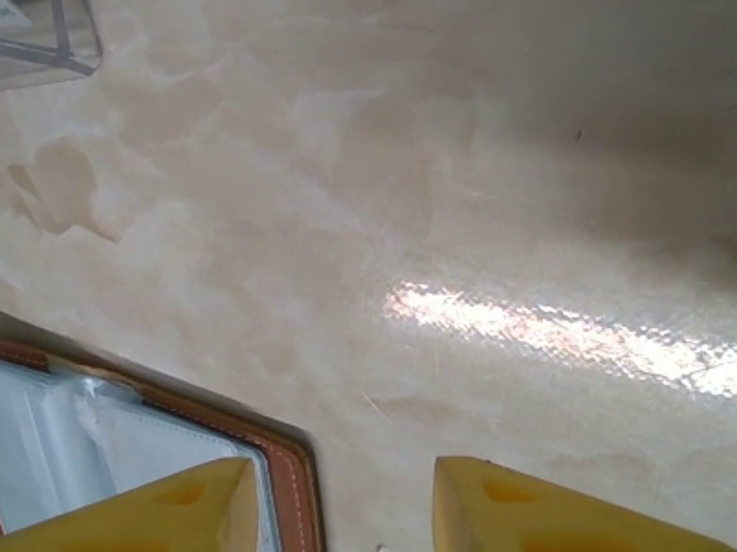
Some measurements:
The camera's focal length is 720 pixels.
Query: How far off is point column 391, row 211 from whoever took this picture?
Result: ~5.4 inches
Query: Of the two, point column 191, row 272 and point column 211, row 24, which one is farther back?
Result: Point column 191, row 272
Query: Assess if point column 149, row 435 is at a larger distance from the camera than point column 156, row 96. Answer yes or no.
Result: Yes
